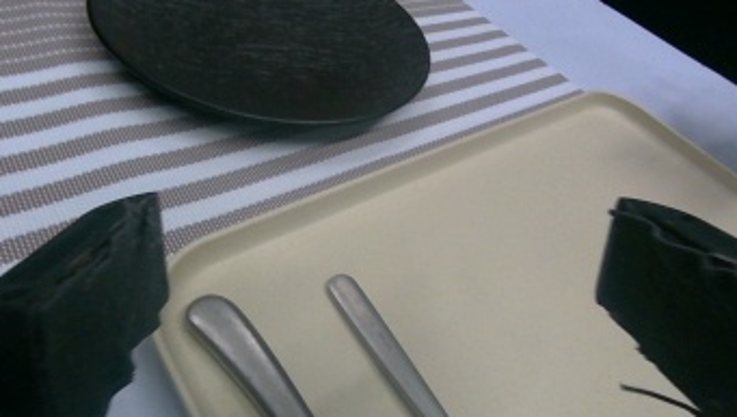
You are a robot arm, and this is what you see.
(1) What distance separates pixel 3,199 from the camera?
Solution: Maybe 0.180 m.
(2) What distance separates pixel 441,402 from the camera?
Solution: Maybe 0.180 m.
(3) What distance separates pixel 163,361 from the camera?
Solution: Maybe 0.147 m.
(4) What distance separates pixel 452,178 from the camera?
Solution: Maybe 0.267 m.
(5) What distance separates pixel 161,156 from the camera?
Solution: Maybe 0.219 m.
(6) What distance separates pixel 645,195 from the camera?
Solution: Maybe 0.316 m.
